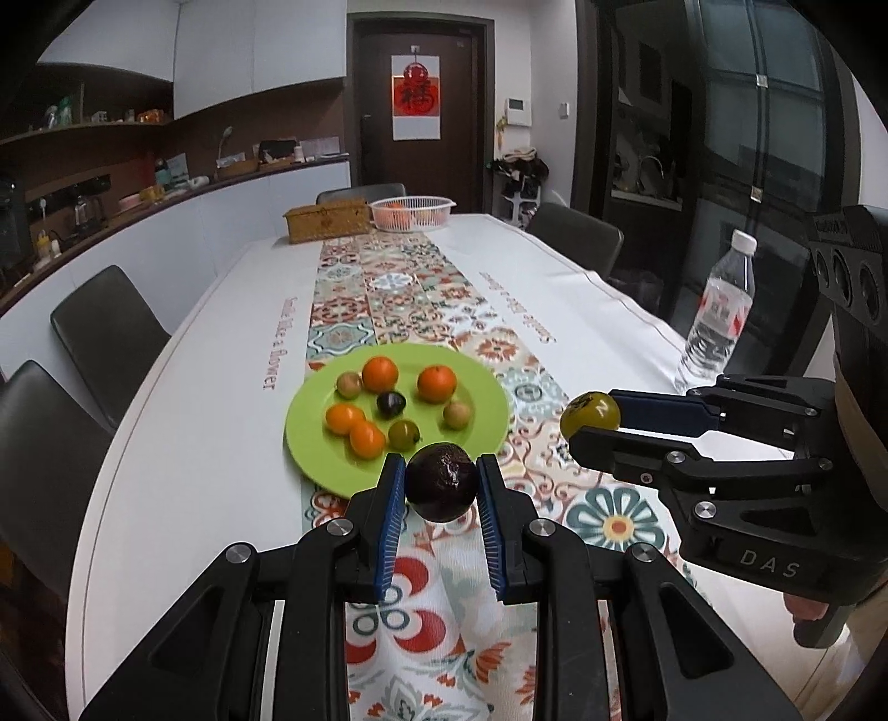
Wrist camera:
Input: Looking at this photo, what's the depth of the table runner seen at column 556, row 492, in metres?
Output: Approximately 0.270 metres.
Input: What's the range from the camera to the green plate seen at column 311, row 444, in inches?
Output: Approximately 11.6 inches.
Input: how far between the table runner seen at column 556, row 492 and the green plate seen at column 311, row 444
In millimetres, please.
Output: Approximately 223 millimetres.
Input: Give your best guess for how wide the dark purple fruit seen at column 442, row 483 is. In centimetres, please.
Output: Approximately 2.6 centimetres.
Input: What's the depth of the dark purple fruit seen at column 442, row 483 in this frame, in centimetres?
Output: Approximately 10.8 centimetres.
